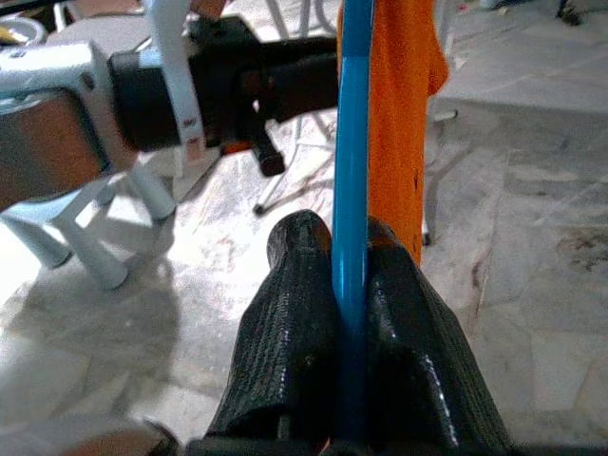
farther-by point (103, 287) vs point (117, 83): 0.863 m.
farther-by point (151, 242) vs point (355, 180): 1.054 m.
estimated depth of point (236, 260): 1.057 m.
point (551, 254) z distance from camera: 0.966 m.
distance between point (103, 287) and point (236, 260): 0.359 m.
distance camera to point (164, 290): 1.023 m.
